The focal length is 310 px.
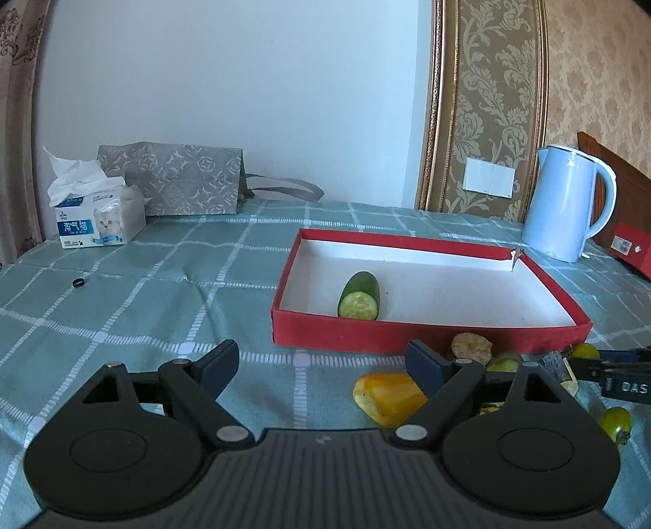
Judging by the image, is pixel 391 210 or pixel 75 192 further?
pixel 391 210

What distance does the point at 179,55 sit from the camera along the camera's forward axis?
614 millimetres

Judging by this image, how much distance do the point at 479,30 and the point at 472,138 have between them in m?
0.33

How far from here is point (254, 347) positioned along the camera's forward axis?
22.6 centimetres

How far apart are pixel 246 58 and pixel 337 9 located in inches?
10.96

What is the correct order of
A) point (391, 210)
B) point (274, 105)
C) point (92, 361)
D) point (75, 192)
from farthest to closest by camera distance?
point (274, 105) → point (391, 210) → point (75, 192) → point (92, 361)

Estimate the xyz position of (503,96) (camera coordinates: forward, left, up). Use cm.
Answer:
(64.2, -49.1, 46.5)

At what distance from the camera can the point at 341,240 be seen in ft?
1.27

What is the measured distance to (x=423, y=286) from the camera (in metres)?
0.33

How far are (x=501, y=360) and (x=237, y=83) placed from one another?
0.81m

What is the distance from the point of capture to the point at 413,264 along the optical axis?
0.39 m

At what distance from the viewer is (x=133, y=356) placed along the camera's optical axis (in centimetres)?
19.4

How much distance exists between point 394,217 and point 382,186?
253 millimetres

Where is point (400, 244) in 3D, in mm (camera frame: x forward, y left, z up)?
(386, -97, 26)

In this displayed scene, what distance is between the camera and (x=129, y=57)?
23.09 inches

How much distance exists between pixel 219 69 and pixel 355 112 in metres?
0.38

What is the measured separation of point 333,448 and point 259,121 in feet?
2.62

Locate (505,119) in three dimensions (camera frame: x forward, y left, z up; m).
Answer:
(0.670, -0.499, 0.404)

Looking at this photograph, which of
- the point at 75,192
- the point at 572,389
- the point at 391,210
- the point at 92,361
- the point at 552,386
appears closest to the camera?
the point at 552,386

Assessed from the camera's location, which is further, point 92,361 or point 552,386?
point 92,361

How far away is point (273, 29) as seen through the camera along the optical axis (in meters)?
0.61

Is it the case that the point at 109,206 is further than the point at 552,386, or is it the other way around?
the point at 109,206

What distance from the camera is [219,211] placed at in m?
0.49
